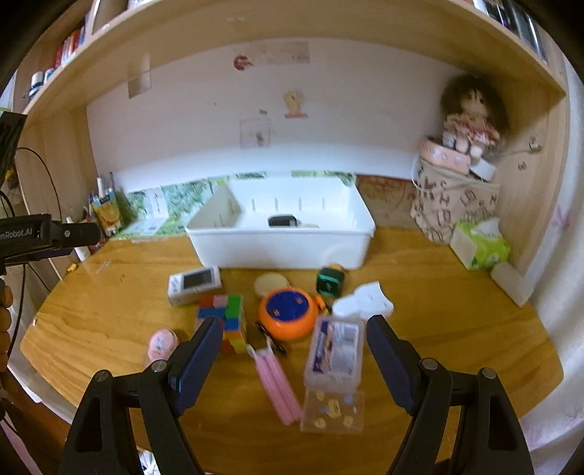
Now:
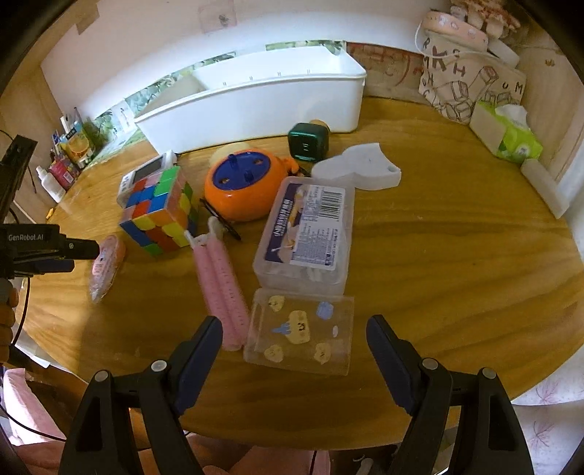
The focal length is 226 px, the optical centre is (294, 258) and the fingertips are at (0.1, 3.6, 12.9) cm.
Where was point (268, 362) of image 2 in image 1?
[315, 429]
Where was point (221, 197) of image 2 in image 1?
[275, 325]
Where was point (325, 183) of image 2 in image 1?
[344, 320]
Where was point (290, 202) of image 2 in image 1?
[324, 334]
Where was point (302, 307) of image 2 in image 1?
[335, 397]
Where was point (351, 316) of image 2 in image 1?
[363, 402]
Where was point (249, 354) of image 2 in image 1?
[305, 425]
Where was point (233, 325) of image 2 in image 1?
[290, 409]
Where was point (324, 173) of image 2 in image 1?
[341, 309]
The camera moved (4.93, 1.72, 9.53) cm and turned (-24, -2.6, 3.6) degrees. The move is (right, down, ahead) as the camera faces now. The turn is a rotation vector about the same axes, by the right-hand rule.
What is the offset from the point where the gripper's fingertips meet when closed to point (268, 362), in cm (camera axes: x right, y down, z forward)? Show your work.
In image 1: (315, 429)
Lens distortion: too large to triangulate
Estimated depth ≈ 11.4 cm
Right of the camera ≈ -1.5 cm
Down from the camera ≈ 5.7 cm
Offset = (right, down, depth) - fingertips = (-1.5, 5.7, 11.4) - (0.1, 3.6, 12.9) = (-1.6, 2.1, -1.5) cm
Between the fingers? maybe
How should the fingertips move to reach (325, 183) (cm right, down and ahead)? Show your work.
In image 1: (344, 320)
Lens distortion: too large to triangulate
Estimated depth ≈ 16.1 cm
Right of the camera ≈ 2.3 cm
Down from the camera ≈ -5.5 cm
Offset = (right, down, depth) - fingertips = (2.3, -5.5, 16.1) - (0.1, 3.6, 12.9) = (2.2, -9.1, 3.2) cm
Between the fingers? no
